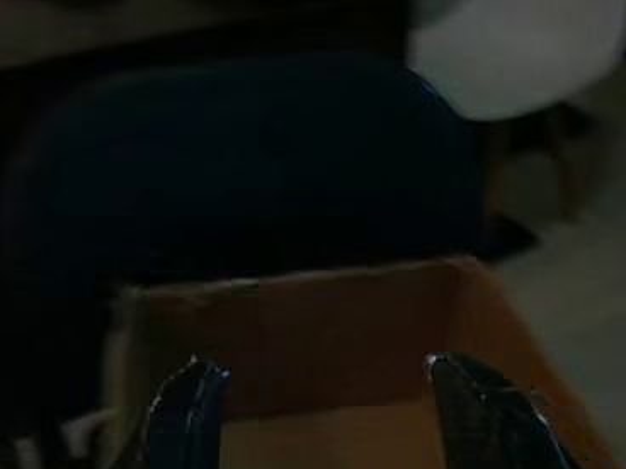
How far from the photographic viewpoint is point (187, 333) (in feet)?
1.903

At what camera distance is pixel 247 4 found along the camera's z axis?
821 millimetres

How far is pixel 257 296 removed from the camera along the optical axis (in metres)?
0.574

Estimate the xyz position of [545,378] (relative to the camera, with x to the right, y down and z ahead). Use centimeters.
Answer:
(16.1, 10.1, 48.9)

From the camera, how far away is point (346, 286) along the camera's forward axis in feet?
1.930

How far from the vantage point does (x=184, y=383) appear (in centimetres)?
9.6

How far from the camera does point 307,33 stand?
32.99 inches

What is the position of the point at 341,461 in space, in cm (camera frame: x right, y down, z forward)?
(2.5, 20.3, 61.3)

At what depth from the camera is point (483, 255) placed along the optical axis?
0.628 m

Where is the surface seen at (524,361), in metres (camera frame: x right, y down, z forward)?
(0.155, 0.094, 0.517)

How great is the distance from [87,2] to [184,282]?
44.9 cm

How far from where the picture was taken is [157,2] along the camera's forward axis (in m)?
0.826

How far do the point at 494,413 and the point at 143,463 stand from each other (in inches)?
1.73

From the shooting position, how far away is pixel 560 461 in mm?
80
